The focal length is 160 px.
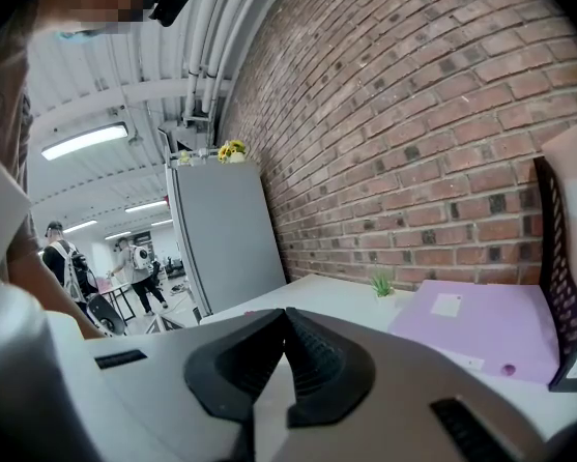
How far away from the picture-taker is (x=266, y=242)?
965 mm

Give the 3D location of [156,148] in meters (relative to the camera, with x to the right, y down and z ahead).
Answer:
(-2.347, -1.479, 2.122)

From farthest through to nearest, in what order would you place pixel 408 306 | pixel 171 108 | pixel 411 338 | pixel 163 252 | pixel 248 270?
pixel 163 252 > pixel 171 108 > pixel 248 270 > pixel 408 306 > pixel 411 338

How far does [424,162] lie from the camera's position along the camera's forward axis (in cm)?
31.8

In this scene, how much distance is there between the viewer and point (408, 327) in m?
0.237

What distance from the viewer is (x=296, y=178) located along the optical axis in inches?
30.98

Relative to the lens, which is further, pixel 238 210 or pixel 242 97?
pixel 242 97

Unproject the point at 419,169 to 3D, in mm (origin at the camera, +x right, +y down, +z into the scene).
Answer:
(352, -167, 336)

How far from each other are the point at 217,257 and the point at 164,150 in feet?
9.554

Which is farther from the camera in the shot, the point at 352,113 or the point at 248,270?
the point at 248,270

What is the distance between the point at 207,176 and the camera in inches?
32.08

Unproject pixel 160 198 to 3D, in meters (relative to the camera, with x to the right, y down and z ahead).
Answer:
(-3.271, -0.839, 3.301)

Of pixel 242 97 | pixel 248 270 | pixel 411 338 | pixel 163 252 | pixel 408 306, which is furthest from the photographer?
pixel 163 252

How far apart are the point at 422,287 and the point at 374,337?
1.452ft

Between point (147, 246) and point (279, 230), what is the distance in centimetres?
399.7

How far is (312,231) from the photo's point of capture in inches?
30.60

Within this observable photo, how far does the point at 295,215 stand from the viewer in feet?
2.837

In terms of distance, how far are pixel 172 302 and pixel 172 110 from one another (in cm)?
382.3

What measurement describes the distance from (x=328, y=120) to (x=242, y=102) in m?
1.075

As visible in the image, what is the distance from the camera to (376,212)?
1.569 ft

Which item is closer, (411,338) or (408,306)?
(411,338)

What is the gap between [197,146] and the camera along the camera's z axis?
2.057 metres

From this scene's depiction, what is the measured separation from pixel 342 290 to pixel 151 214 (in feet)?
14.780
